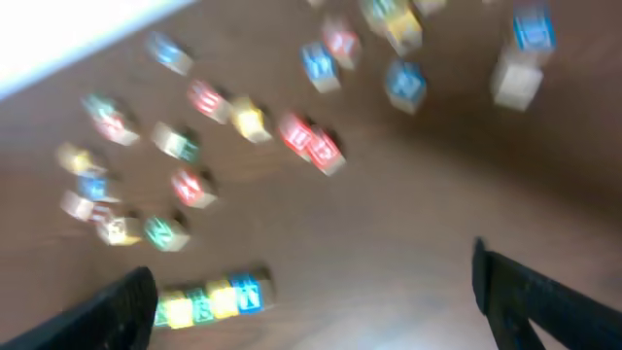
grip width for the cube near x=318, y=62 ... 36 mm
